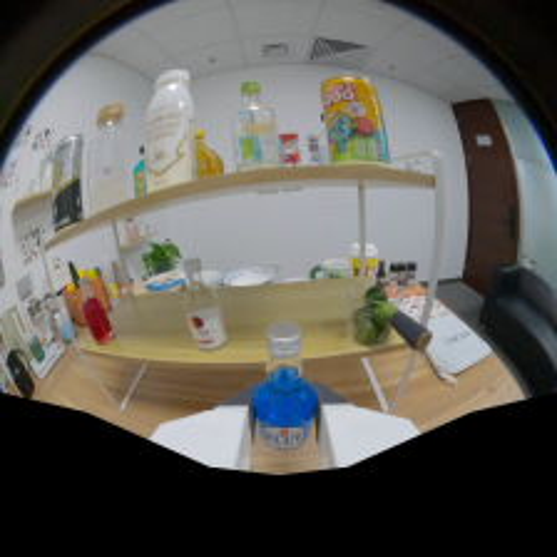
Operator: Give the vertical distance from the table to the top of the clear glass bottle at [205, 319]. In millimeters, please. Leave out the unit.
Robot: 252
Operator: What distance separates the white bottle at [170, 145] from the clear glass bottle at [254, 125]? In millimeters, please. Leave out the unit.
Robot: 76
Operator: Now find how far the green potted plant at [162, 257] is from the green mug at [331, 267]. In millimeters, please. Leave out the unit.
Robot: 1160
